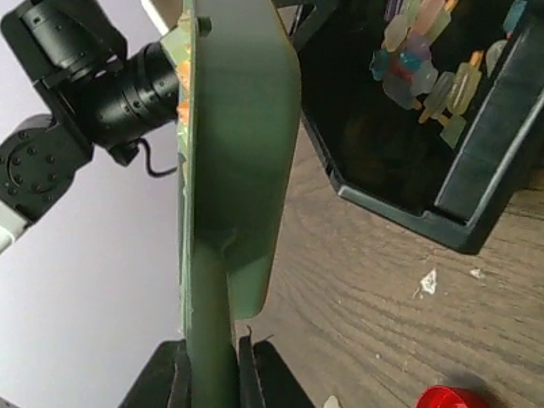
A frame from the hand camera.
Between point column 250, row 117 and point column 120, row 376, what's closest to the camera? Point column 250, row 117.
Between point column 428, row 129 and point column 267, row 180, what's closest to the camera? Point column 267, row 180.
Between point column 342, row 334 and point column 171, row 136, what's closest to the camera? Point column 342, row 334.
